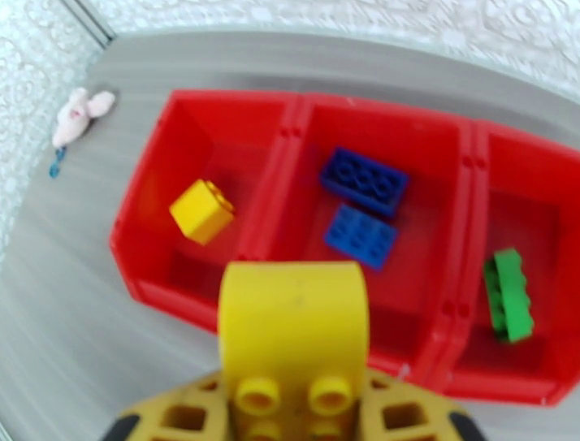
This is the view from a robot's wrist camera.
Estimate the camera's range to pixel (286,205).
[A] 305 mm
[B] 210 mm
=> B
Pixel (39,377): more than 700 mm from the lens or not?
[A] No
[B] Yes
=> A
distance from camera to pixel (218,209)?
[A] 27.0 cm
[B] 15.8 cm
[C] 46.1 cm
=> A
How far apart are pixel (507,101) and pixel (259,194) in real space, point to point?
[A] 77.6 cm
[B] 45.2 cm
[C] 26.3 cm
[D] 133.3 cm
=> C
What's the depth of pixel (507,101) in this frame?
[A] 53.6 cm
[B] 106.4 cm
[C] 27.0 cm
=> C
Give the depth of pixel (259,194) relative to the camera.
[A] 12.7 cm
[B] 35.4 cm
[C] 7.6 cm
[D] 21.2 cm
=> D
